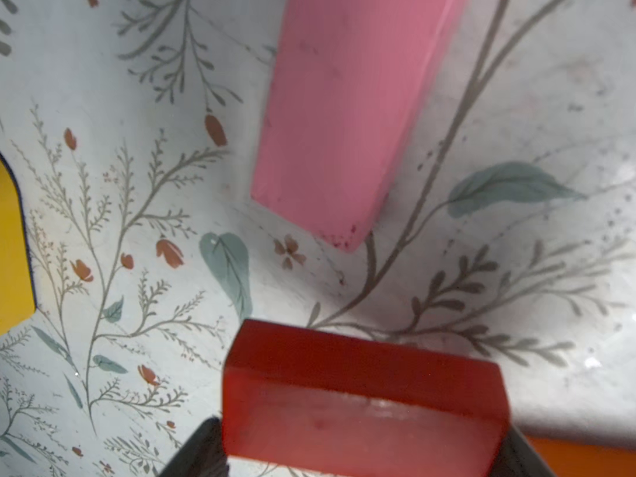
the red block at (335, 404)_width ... 2.9 cm.
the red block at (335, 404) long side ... 5.9 cm.
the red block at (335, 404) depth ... 8.1 cm.
